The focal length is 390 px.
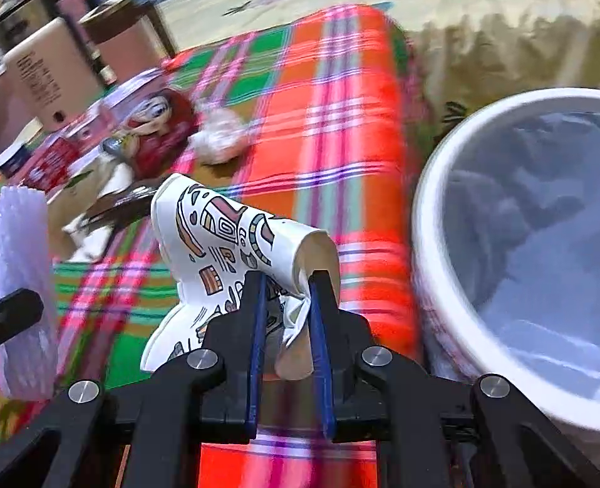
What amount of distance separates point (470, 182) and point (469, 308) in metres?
0.11

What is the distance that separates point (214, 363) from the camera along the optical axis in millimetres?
79

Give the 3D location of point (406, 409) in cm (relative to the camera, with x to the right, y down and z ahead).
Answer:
(2.0, 3.2, 6.8)

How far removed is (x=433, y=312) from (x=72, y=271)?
254 mm

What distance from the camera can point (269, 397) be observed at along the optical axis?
0.16 meters

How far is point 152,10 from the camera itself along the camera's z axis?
40.5 cm

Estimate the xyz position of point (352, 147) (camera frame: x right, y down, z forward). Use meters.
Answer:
(0.036, -0.065, 0.256)

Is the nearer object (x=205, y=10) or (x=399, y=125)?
(x=399, y=125)

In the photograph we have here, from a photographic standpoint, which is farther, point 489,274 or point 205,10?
point 205,10

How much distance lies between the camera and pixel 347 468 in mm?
135

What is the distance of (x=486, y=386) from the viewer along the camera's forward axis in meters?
0.07

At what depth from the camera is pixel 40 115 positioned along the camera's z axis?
48.9cm

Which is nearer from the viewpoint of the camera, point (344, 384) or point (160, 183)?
point (344, 384)

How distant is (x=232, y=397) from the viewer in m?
0.07

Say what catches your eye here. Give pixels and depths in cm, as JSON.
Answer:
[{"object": "round white trash bin", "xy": [423, 223], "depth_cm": 19.4}, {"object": "crushed paper cup", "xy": [222, 255], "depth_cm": 13.3}, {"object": "plaid tablecloth", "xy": [329, 98], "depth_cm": 30.6}]

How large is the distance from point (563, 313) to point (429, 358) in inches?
6.51

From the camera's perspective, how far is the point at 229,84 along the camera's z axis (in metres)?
0.39

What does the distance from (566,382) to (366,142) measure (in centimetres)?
23.9
